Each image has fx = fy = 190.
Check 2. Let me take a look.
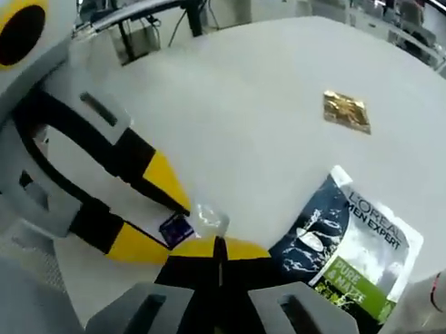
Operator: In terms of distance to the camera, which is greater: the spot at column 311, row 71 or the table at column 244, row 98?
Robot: Between the spot at column 311, row 71 and the table at column 244, row 98, the object deeper in the scene is the spot at column 311, row 71.
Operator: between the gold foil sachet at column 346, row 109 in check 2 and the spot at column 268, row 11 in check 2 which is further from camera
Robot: Given the gold foil sachet at column 346, row 109 in check 2 and the spot at column 268, row 11 in check 2, the farther one from the lens is the spot at column 268, row 11 in check 2.
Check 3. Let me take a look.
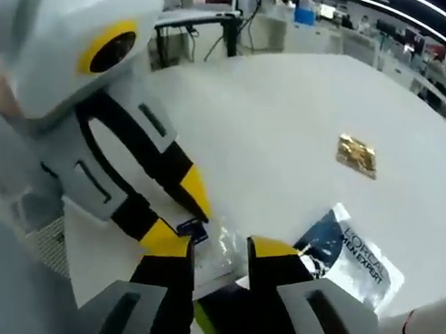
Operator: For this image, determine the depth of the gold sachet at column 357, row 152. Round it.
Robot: In this image, the depth of the gold sachet at column 357, row 152 is roughly 9 inches.
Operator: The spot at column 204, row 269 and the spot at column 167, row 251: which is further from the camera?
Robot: From the camera's viewpoint, the farther of the spot at column 204, row 269 and the spot at column 167, row 251 is the spot at column 204, row 269.
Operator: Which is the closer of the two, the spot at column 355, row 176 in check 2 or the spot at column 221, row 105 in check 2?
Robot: Out of the spot at column 355, row 176 in check 2 and the spot at column 221, row 105 in check 2, closest to the camera is the spot at column 355, row 176 in check 2.
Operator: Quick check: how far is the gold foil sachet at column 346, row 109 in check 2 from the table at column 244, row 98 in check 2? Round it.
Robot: The segment joining the gold foil sachet at column 346, row 109 in check 2 and the table at column 244, row 98 in check 2 has a length of 5 inches.
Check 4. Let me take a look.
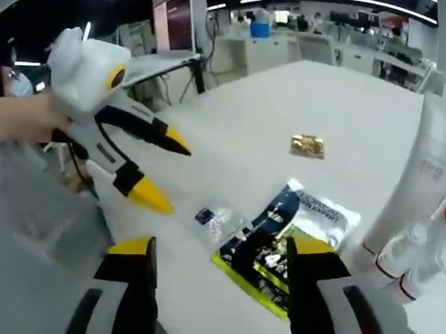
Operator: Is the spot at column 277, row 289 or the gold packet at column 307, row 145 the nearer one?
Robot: Out of the spot at column 277, row 289 and the gold packet at column 307, row 145, closest to the camera is the spot at column 277, row 289.
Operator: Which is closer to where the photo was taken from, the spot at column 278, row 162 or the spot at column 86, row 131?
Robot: Depth-wise, of the spot at column 278, row 162 and the spot at column 86, row 131, the nearer is the spot at column 86, row 131.
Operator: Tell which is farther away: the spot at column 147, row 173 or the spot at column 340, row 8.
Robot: From the camera's viewpoint, the farther of the spot at column 147, row 173 and the spot at column 340, row 8 is the spot at column 340, row 8.
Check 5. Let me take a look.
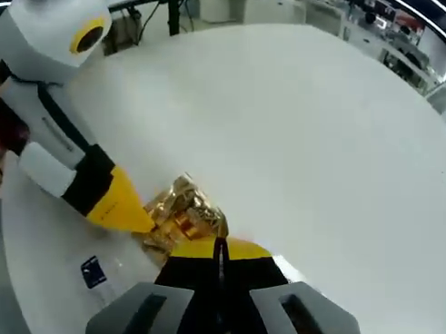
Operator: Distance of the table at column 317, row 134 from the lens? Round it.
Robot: Measured from the camera, the table at column 317, row 134 is 9 inches away.
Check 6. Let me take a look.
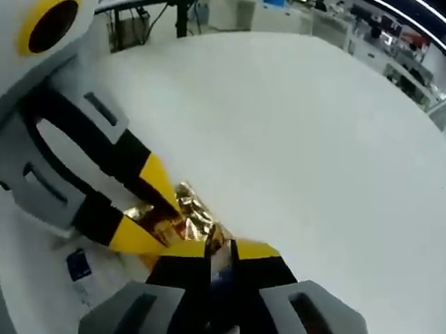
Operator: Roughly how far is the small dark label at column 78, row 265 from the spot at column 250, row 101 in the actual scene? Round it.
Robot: The Euclidean distance from the small dark label at column 78, row 265 to the spot at column 250, row 101 measures 10 inches.
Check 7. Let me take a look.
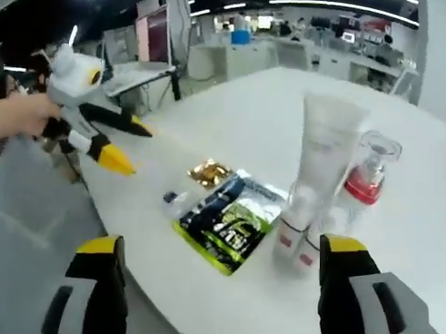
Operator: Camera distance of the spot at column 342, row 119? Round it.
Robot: The spot at column 342, row 119 has a depth from the camera of 5 inches.
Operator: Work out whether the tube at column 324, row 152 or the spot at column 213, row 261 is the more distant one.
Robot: From the camera's viewpoint, the farther of the tube at column 324, row 152 and the spot at column 213, row 261 is the spot at column 213, row 261.
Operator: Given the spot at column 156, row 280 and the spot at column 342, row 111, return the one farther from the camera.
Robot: Seen from the camera, of the spot at column 156, row 280 and the spot at column 342, row 111 the further one is the spot at column 156, row 280.
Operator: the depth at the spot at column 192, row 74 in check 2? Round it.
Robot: The camera sees the spot at column 192, row 74 in check 2 at a depth of 11 inches.
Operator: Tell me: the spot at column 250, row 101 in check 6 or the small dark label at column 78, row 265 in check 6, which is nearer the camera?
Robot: In the depth comparison of the spot at column 250, row 101 in check 6 and the small dark label at column 78, row 265 in check 6, the closer one is the small dark label at column 78, row 265 in check 6.
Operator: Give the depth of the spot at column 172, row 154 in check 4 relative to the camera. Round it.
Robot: From the lens, the spot at column 172, row 154 in check 4 is about 15 inches away.
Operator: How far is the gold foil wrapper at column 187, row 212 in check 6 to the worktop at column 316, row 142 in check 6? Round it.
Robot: In the real scene, the gold foil wrapper at column 187, row 212 in check 6 and the worktop at column 316, row 142 in check 6 are separated by 7 inches, point to point.
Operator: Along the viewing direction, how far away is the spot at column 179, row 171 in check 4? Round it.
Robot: The distance between the lens and the spot at column 179, row 171 in check 4 is 13 inches.
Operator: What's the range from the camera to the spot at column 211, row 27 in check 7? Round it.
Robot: The camera sees the spot at column 211, row 27 in check 7 at a depth of 158 inches.
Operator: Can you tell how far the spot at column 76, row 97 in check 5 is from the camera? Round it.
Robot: In camera coordinates, the spot at column 76, row 97 in check 5 has a depth of 9 inches.
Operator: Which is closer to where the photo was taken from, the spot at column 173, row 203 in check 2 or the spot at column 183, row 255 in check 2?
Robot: Of the spot at column 173, row 203 in check 2 and the spot at column 183, row 255 in check 2, the shallower in depth is the spot at column 183, row 255 in check 2.
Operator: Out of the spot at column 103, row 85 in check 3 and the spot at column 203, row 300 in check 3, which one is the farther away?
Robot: Of the spot at column 103, row 85 in check 3 and the spot at column 203, row 300 in check 3, the one farther from the camera is the spot at column 203, row 300 in check 3.
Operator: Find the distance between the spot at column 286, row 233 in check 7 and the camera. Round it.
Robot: The spot at column 286, row 233 in check 7 appears at a camera distance of 7 inches.
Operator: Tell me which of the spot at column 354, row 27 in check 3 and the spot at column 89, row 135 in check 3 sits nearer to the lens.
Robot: For the spot at column 354, row 27 in check 3 versus the spot at column 89, row 135 in check 3, closer to the camera is the spot at column 89, row 135 in check 3.
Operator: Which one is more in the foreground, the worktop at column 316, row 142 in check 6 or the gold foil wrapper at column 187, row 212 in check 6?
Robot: Between the worktop at column 316, row 142 in check 6 and the gold foil wrapper at column 187, row 212 in check 6, the lens is nearest to the gold foil wrapper.
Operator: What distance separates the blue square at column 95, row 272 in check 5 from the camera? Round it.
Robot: From where the picture was taken, the blue square at column 95, row 272 in check 5 is about 4 inches away.
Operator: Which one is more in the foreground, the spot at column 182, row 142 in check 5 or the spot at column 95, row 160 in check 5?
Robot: Of the two, the spot at column 182, row 142 in check 5 and the spot at column 95, row 160 in check 5, the one nearest the camera is the spot at column 95, row 160 in check 5.
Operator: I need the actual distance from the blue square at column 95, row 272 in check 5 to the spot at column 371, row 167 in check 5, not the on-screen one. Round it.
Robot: From the blue square at column 95, row 272 in check 5 to the spot at column 371, row 167 in check 5 it is 12 inches.
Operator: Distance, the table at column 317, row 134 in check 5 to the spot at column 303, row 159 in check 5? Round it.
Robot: The distance of the table at column 317, row 134 in check 5 from the spot at column 303, row 159 in check 5 is about 2 inches.
